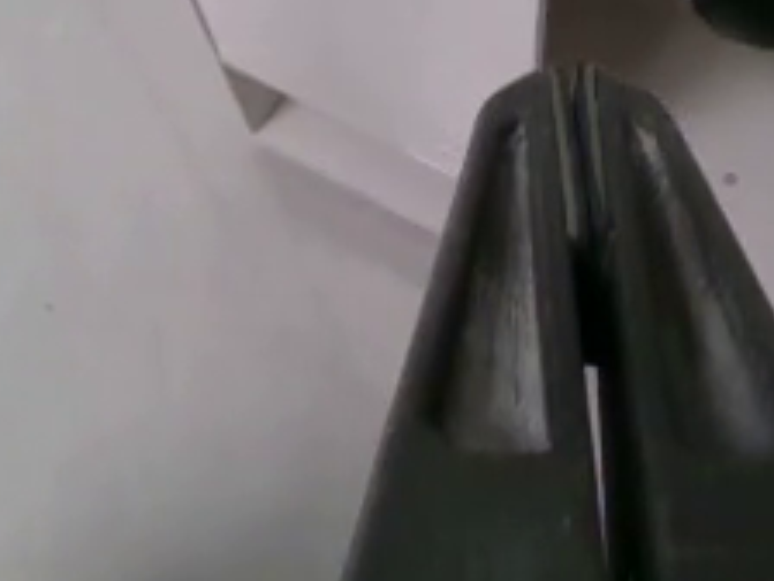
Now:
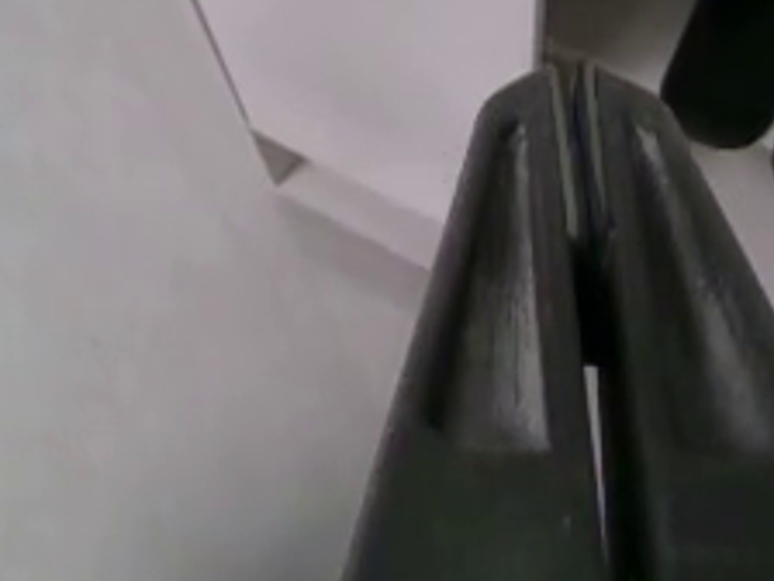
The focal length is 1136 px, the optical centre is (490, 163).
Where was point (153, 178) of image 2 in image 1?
[118, 124]
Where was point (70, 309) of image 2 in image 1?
[22, 269]
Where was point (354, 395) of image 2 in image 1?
[341, 363]
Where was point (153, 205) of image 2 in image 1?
[117, 154]
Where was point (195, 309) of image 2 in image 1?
[162, 268]
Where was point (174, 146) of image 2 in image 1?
[141, 90]
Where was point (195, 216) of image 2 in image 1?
[163, 165]
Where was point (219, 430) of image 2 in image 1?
[188, 402]
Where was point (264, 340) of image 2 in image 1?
[239, 302]
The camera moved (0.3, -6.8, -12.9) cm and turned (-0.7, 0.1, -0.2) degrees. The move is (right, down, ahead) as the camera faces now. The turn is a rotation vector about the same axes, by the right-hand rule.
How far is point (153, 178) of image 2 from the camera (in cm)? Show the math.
Match in image 1: (118, 124)
Lens distortion: small
Corrected for the turn = (118, 124) rotated by (0.7, -0.1, 0.2) degrees = (116, 109)
Shift in y = 109 - 178 = -69 px
Pixels from centre = 109 - 163 = -54 px
Depth = (focal length * move down - pixels from centre * move ahead) / shift = (1136 * (-6.8) - (-54) * (-12.9)) / (-69) = (-7724.8 - 696.6) / (-69) = -8421.4 / (-69) = 122.0 cm
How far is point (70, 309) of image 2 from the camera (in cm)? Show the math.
Match in image 1: (22, 269)
Lens distortion: small
Corrected for the turn = (22, 269) rotated by (0.7, -0.1, 0.2) degrees = (20, 253)
Shift in y = 253 - 309 = -56 px
Pixels from centre = 253 - 163 = 90 px
Depth = (focal length * move down - pixels from centre * move ahead) / shift = (1136 * (-6.8) - 90 * (-12.9)) / (-56) = (-7724.8 - (-1161)) / (-56) = -6563.8 / (-56) = 117.2 cm
